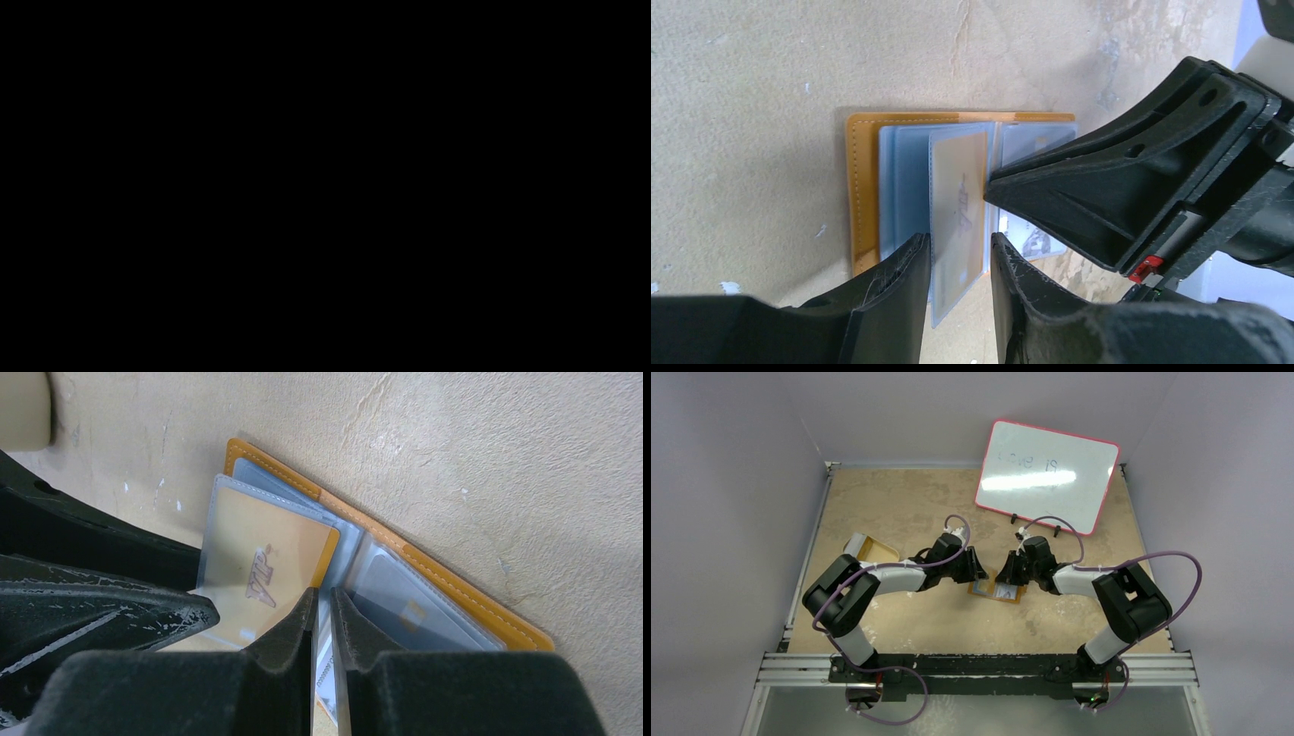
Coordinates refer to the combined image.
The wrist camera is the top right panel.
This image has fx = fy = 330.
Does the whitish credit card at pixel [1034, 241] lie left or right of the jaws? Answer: right
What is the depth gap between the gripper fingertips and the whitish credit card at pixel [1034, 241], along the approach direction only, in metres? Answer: 0.049 m
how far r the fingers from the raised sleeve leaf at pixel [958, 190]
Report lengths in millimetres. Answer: 26 mm
